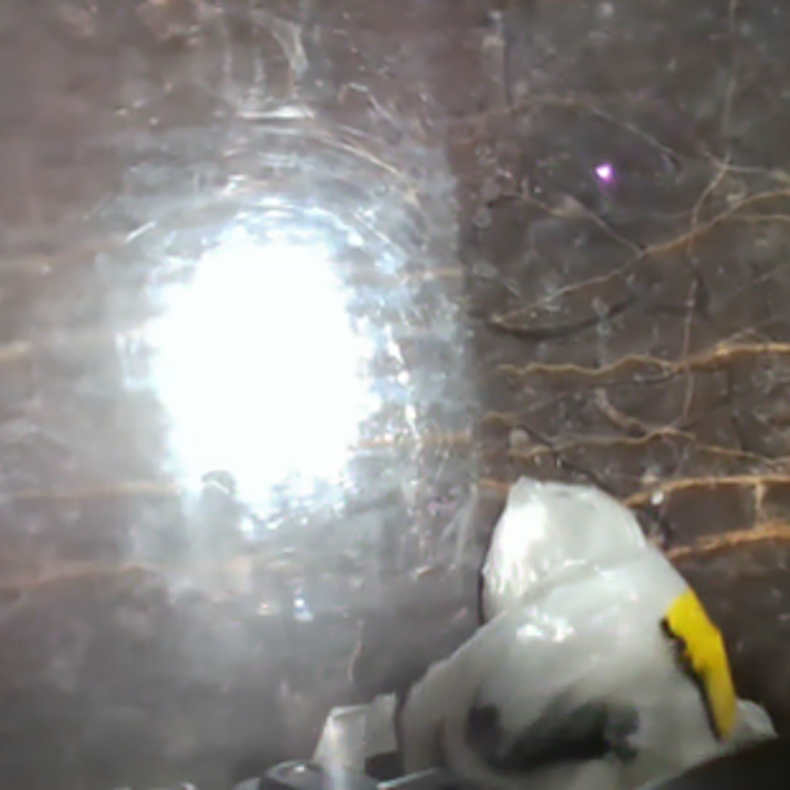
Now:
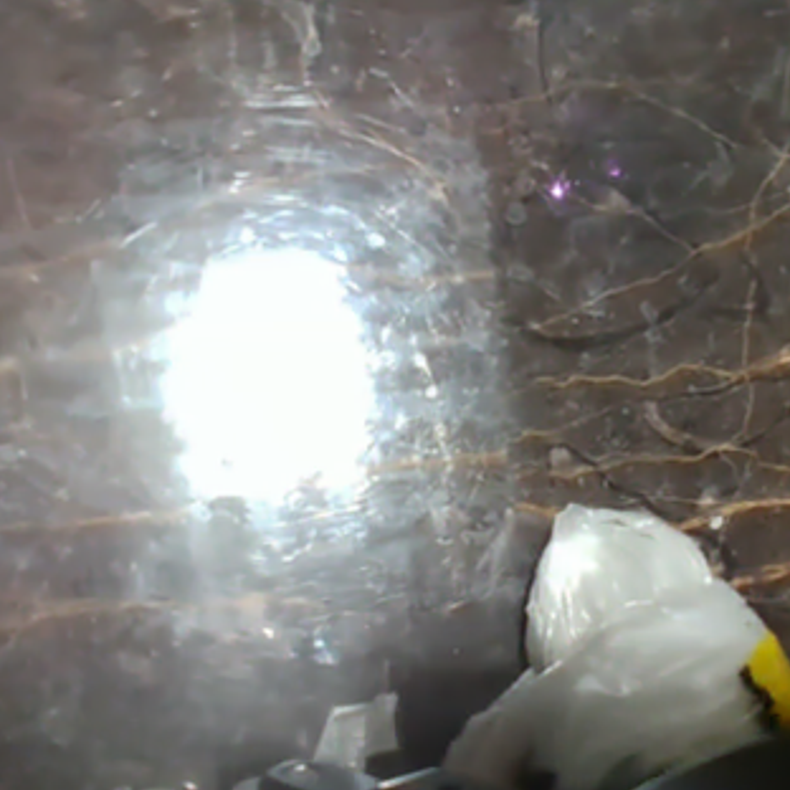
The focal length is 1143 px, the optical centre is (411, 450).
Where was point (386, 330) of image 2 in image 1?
[362, 321]
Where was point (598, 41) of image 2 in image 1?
[558, 61]
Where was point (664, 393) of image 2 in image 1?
[613, 381]
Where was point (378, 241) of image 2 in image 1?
[357, 241]
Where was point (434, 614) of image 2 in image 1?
[403, 577]
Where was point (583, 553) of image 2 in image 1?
[532, 521]
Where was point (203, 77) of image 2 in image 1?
[200, 89]
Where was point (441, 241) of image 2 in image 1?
[414, 241]
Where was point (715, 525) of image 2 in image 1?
[656, 500]
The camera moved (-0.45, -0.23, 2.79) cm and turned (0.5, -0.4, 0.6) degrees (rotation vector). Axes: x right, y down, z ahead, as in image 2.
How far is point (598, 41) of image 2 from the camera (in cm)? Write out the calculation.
Match in image 1: (558, 61)
Lens distortion: small
With the camera's turn undone = (558, 61) rotated by (-0.5, 0.4, -0.6) degrees = (562, 70)
Disparity in x = 562 - 598 = -36 px
Pixels from centre = 562 - 411 = 151 px
Depth = (focal length * move right - pixels from centre * move ahead) / disparity = (1143 * (-0.45) - 151 * 2.79) / (-36) = (-514.35 - 421.29) / (-36) = -935.64 / (-36) = 26.0 cm
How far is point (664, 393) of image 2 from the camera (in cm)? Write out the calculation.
Match in image 1: (613, 381)
Lens distortion: small
With the camera's turn undone = (613, 381) rotated by (-0.5, 0.4, -0.6) degrees = (620, 389)
Disparity in x = 620 - 664 = -44 px
Pixels from centre = 620 - 411 = 209 px
Depth = (focal length * move right - pixels from centre * move ahead) / disparity = (1143 * (-0.45) - 209 * 2.79) / (-44) = (-514.35 - 583.11) / (-44) = -1097.46 / (-44) = 24.9 cm
